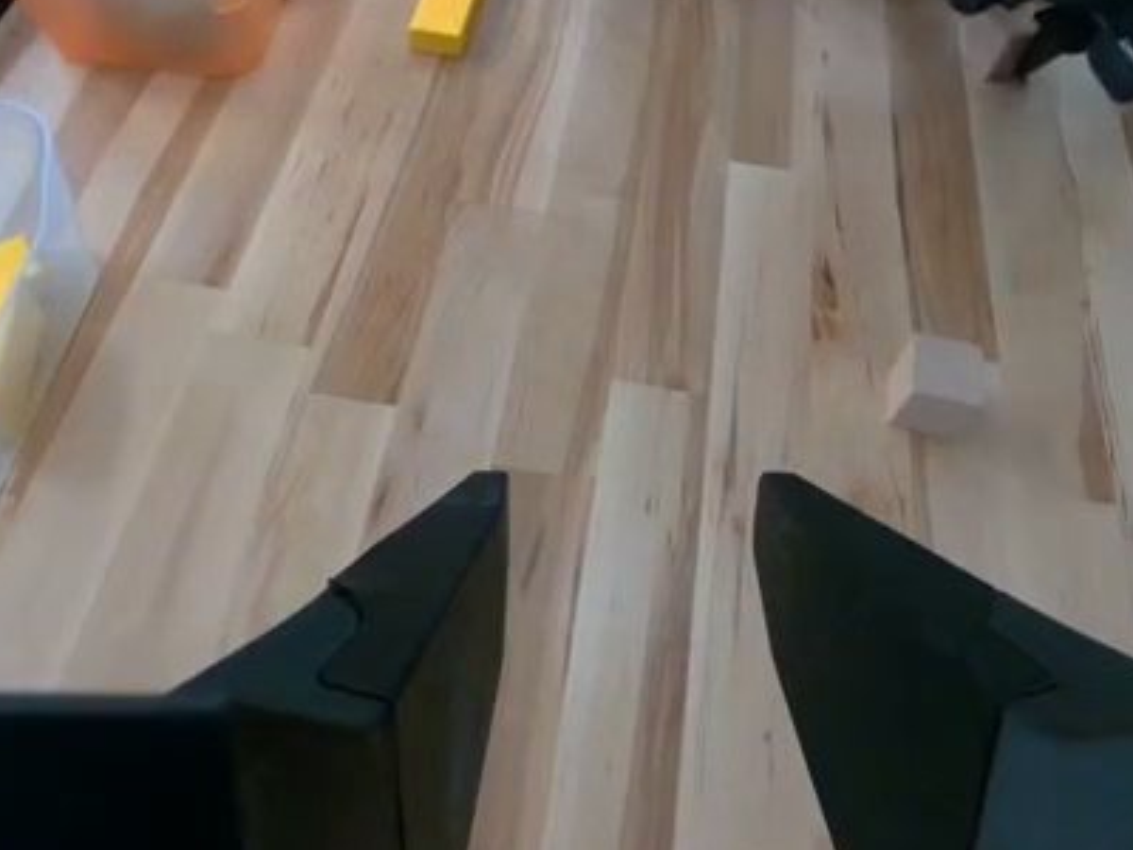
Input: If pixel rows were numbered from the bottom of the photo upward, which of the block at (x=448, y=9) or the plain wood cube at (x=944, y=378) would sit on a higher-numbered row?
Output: the block
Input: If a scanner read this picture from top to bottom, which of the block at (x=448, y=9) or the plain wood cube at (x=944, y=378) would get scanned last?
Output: the plain wood cube
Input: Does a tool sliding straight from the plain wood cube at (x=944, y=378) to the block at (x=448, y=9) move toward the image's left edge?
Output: yes
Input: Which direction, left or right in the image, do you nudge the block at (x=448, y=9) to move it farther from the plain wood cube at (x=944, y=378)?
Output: left
